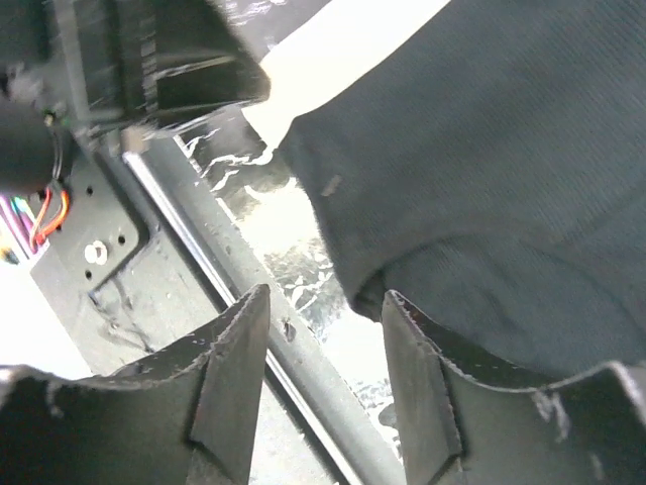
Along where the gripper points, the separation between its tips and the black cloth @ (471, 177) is 66 mm.
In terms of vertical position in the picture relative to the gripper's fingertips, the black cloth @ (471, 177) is further up.
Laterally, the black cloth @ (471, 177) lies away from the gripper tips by 72 mm to the right.
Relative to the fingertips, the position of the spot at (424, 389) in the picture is lower.
